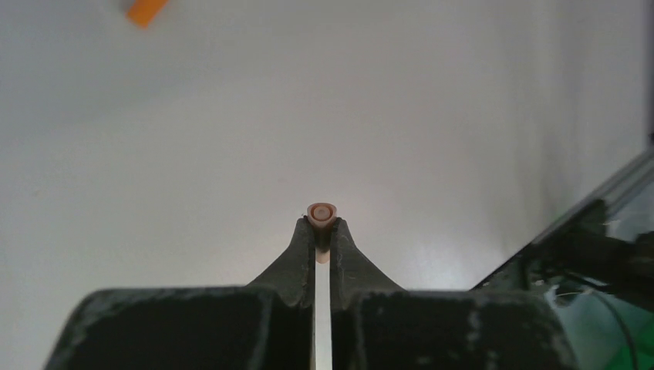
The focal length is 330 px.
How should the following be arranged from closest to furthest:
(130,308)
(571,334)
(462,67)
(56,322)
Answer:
1. (130,308)
2. (56,322)
3. (462,67)
4. (571,334)

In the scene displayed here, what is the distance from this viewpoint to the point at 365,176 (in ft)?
1.004

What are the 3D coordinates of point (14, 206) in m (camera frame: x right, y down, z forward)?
(-0.188, 0.012, 0.197)

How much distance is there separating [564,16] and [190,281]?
0.502 metres

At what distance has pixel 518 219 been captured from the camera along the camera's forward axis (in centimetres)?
42.4

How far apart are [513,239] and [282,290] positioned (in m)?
0.435

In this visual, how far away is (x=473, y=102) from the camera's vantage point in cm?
35.3

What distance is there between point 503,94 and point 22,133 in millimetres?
425

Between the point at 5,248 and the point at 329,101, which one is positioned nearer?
the point at 5,248

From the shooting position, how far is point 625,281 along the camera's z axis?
1.274 feet

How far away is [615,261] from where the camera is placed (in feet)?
1.321

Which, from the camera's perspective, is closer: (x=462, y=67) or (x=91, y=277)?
(x=91, y=277)

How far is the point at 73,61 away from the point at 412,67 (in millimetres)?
260

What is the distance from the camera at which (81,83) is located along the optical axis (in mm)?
201

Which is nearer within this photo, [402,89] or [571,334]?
[402,89]

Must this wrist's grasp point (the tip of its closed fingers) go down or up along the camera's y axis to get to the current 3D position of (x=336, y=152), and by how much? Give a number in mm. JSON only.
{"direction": "up", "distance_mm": 47}

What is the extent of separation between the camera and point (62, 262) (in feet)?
0.696

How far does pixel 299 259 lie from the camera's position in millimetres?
97

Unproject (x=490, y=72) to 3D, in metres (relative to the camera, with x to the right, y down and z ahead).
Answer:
(0.176, -0.123, 0.358)

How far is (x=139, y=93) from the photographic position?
0.707ft

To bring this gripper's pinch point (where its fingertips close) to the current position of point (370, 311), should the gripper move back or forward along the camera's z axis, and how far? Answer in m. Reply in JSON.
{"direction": "back", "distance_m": 0.116}

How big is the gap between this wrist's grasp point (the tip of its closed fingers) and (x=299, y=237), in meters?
0.032

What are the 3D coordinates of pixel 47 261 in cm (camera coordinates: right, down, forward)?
(-17.9, 4.8, 20.8)

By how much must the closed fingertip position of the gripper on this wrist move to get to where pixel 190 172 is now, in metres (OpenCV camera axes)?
(-0.098, -0.028, 0.088)

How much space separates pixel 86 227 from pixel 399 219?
258 millimetres

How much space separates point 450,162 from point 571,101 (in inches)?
8.95

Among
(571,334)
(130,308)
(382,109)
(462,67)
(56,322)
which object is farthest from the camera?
(571,334)
